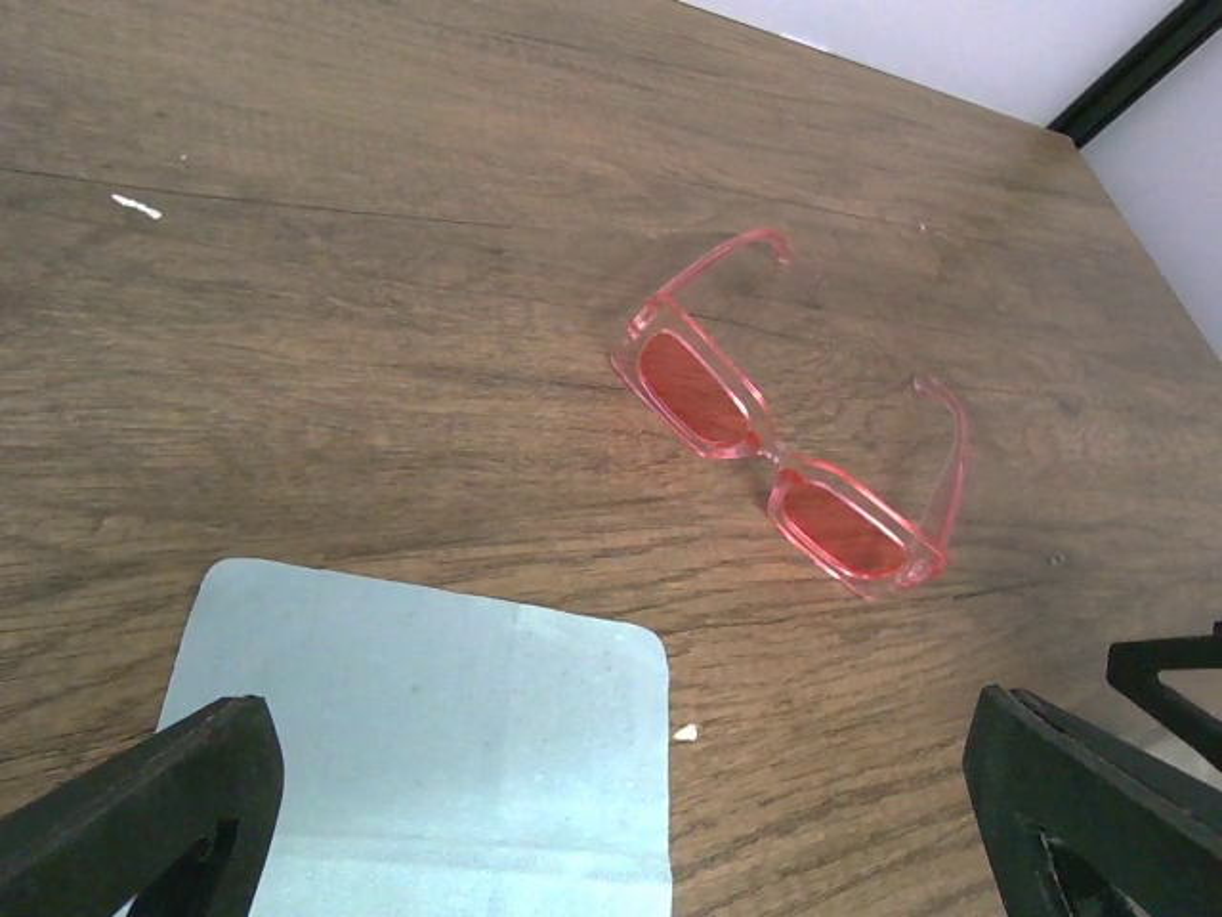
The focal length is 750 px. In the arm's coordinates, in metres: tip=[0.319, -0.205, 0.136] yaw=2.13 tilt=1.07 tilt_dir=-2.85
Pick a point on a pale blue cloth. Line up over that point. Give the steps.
Pale blue cloth: at (472, 744)
Where the gripper would land: (407, 839)
Error right in the image ≈ 0.015 m
Error up in the image ≈ 0.025 m
Image right, in the arm's axes = (cos(yaw), sin(yaw)) = (cos(2.13), sin(2.13)) = (-0.531, 0.848)
Image up, in the arm's axes = (-sin(yaw), cos(yaw)) = (-0.848, -0.531)
Move = error right × image right + error up × image up = 0.015 × (-0.531, 0.848) + 0.025 × (-0.848, -0.531) = (-0.029, -0.001) m
New position = tip + move = (0.319, -0.205) + (-0.029, -0.001) = (0.290, -0.206) m
Distance to move = √((-0.029)² + (-0.001)²) = 0.029 m
Lined up before moving (within 0.02 m)? 0.029 ≥ 0.02, so no
